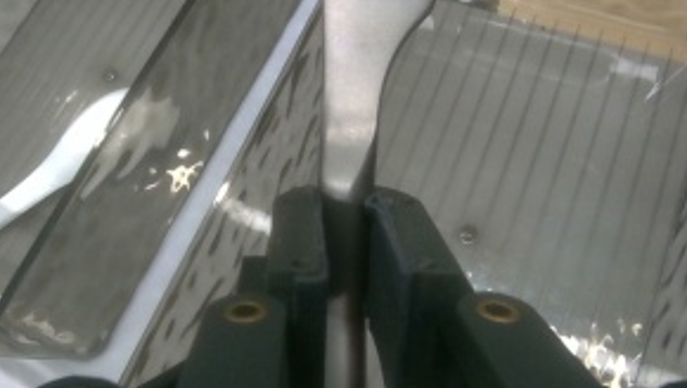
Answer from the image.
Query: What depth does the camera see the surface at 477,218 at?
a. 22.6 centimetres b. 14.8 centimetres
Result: a.
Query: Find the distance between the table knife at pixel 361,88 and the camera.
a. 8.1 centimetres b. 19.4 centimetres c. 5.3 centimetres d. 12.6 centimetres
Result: a.
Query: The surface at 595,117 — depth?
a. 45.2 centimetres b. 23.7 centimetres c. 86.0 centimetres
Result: b.
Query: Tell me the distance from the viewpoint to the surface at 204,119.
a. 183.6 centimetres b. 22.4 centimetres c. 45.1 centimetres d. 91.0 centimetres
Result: b.
